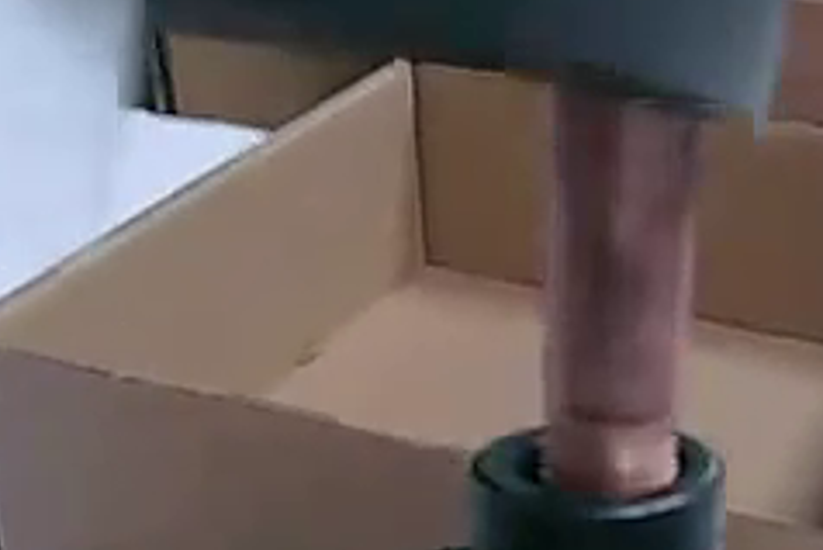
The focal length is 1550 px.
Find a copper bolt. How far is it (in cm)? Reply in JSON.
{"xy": [627, 157], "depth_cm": 11.0}
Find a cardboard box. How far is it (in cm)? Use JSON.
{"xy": [226, 416], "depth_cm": 23.6}
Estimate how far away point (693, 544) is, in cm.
12.1
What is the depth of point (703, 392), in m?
0.35
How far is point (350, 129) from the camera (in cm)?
35.1
